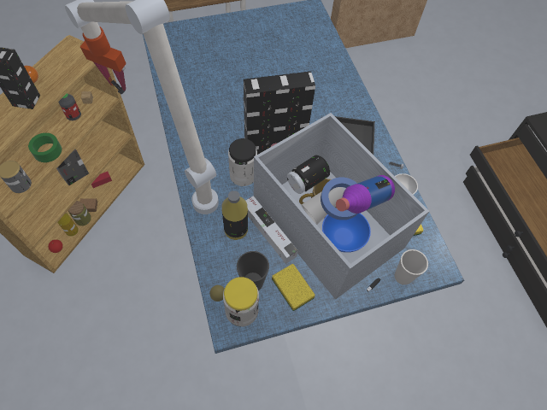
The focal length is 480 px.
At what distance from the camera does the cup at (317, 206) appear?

1.26m.

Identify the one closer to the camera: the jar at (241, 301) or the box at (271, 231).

The jar.

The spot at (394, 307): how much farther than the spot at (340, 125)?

0.81m.

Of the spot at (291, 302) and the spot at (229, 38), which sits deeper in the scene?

The spot at (229, 38).

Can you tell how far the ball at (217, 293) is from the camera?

1.23m.

